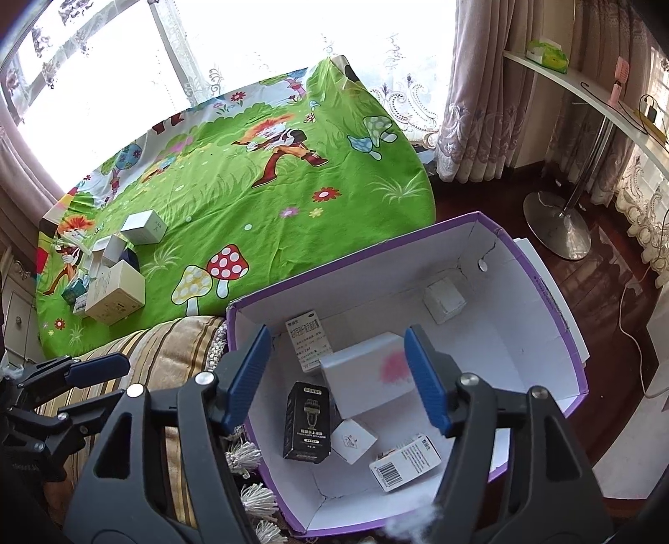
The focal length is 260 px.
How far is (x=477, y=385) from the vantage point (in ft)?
0.22

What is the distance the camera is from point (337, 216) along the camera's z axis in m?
0.29

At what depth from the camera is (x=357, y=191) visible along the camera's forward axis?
0.31 meters

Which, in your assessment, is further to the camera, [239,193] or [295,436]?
[239,193]

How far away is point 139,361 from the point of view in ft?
0.53

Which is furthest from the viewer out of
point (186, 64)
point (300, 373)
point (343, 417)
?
point (186, 64)

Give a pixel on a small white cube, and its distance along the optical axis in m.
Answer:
(444, 301), 0.284 m

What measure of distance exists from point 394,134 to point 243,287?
0.28 meters

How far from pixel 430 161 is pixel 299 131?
2.786ft

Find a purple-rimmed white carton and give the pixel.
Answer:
(540, 268)

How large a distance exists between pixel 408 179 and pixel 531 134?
113.2cm

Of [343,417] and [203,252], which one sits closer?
[343,417]

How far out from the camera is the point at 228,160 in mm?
427

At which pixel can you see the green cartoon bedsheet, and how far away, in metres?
(259, 201), 0.337 metres

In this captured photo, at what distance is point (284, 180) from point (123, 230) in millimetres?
288

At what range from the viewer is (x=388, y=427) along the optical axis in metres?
0.25

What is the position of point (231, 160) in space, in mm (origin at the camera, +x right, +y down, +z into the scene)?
(-197, -183, 422)

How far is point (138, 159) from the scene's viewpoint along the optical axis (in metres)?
0.55

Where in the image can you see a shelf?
[586,92]

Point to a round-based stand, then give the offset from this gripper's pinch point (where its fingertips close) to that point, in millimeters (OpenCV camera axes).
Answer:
(556, 226), offset (1029, -194, 756)

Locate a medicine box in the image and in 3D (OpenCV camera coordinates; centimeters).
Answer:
(310, 345), at (-3.3, 9.8, 28.2)

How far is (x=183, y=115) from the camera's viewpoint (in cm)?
55.4

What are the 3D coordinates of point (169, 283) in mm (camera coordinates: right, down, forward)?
(-224, 31, 286)
